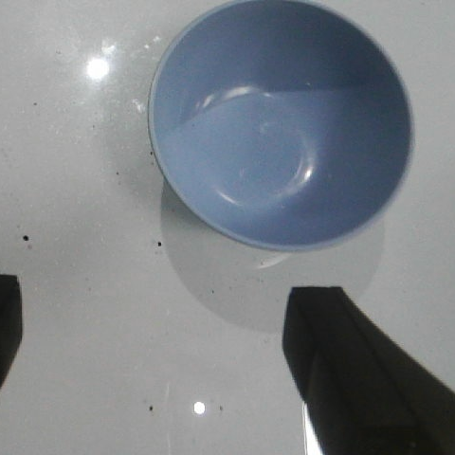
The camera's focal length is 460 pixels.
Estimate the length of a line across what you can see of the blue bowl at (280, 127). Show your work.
Actual span ≈ 13.2 cm
Edges: (149, 125), (409, 125)
Apparent span = 409 − 149 = 260 px
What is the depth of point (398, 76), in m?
0.24
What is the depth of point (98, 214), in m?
0.28
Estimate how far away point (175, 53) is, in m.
0.24
